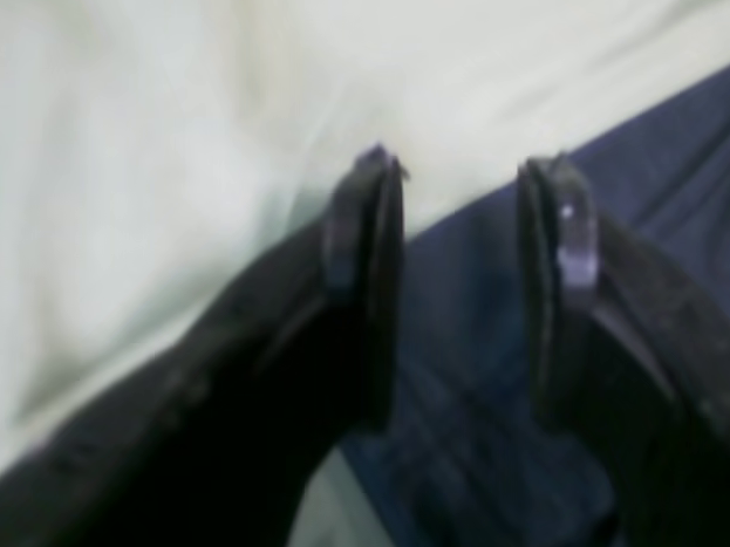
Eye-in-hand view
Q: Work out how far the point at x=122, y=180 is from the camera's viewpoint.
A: Somewhere near 23 cm.
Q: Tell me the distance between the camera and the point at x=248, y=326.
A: 8 cm.
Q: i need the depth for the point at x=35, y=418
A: Its depth is about 23 cm.
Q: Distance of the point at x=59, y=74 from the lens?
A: It's 24 cm away.
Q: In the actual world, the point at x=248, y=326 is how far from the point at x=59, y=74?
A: Close to 20 cm.
